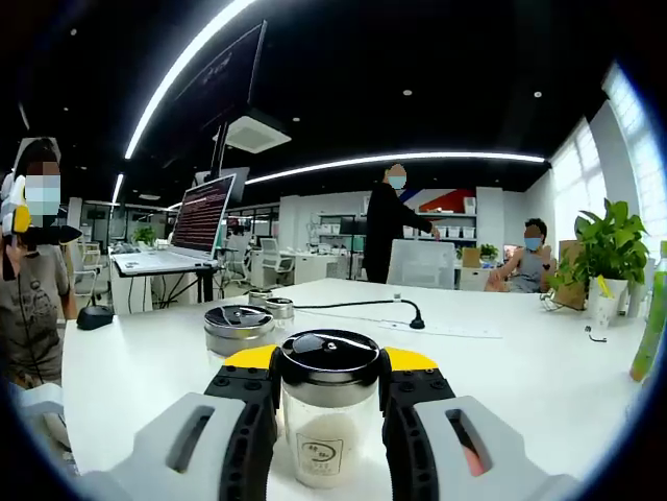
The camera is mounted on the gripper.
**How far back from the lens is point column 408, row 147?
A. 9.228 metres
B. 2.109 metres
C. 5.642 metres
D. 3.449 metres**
D.

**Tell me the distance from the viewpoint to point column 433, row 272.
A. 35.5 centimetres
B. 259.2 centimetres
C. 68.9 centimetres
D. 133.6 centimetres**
D.

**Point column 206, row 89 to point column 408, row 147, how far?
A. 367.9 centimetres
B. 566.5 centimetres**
A.

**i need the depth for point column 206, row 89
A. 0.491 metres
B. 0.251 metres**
A.

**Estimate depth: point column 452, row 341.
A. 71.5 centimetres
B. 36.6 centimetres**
B.

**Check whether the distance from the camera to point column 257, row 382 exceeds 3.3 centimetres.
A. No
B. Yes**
B.

